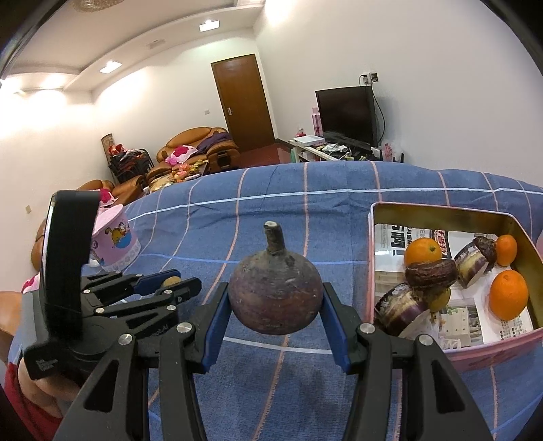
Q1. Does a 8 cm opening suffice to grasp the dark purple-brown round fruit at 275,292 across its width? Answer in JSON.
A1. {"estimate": true}

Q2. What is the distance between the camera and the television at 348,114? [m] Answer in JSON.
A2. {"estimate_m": 1.371}

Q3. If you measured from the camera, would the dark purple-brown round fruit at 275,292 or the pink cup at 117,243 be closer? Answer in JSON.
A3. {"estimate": "dark purple-brown round fruit"}

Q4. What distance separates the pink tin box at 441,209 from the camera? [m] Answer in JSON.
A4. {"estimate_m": 0.163}

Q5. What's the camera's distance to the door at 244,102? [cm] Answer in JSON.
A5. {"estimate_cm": 358.7}

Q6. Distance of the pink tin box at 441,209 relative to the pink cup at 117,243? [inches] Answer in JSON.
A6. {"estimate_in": 16.9}

